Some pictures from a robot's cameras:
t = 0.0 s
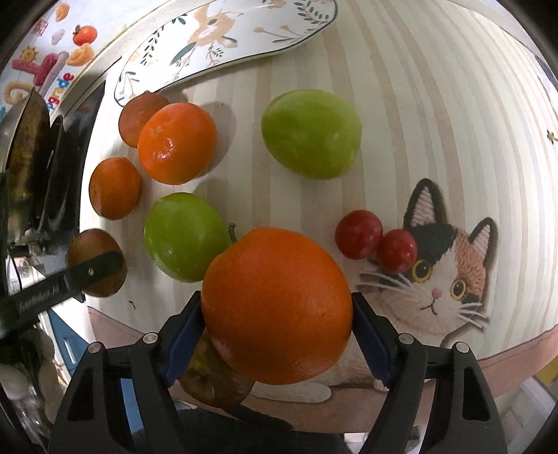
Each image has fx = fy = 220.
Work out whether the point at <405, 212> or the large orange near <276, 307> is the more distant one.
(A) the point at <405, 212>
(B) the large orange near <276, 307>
A
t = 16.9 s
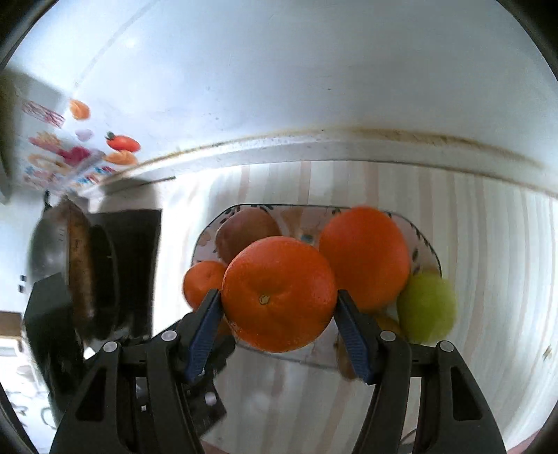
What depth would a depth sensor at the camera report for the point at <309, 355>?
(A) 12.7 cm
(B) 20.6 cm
B
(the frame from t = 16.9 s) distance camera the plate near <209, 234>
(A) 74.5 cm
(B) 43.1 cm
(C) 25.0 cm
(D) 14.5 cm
C
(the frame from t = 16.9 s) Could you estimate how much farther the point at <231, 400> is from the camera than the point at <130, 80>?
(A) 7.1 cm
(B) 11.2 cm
B
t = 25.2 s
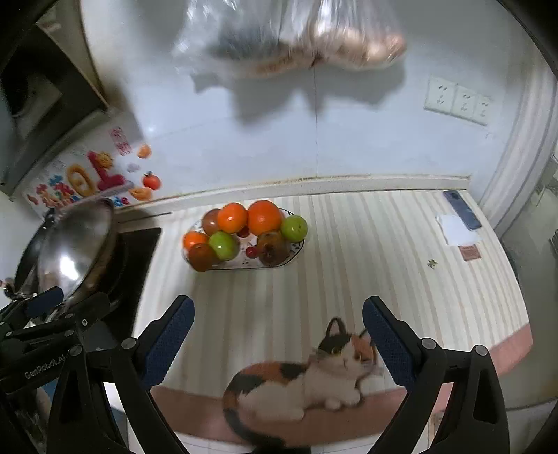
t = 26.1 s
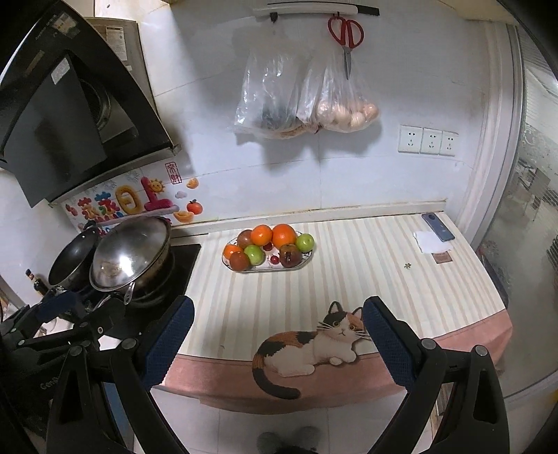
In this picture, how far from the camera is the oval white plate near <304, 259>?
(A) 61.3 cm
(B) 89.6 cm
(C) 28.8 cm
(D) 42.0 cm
A
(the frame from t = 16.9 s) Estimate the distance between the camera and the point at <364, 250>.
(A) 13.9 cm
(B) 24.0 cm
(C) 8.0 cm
A
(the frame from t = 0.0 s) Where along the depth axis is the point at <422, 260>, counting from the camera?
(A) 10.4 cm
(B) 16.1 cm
A
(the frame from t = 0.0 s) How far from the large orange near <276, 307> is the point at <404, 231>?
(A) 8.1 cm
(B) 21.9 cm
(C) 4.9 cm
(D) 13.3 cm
A
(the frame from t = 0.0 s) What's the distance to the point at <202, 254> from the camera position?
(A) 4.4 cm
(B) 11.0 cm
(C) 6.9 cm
B
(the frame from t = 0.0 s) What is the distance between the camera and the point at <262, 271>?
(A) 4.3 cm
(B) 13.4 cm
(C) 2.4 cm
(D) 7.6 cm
D
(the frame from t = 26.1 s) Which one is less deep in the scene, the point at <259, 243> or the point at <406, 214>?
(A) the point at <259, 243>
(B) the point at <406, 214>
A
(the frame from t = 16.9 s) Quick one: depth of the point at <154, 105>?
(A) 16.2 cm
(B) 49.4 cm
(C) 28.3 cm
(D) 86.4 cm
A
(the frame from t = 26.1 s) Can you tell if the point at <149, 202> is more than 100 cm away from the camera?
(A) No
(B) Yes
A
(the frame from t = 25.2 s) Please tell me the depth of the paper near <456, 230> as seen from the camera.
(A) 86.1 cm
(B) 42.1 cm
B
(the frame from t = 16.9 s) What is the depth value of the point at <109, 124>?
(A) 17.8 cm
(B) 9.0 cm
A
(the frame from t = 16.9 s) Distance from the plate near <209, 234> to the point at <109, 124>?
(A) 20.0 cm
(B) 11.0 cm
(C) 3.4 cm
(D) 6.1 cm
A
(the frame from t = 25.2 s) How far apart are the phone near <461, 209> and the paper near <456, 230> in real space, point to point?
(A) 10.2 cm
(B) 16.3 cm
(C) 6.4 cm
A
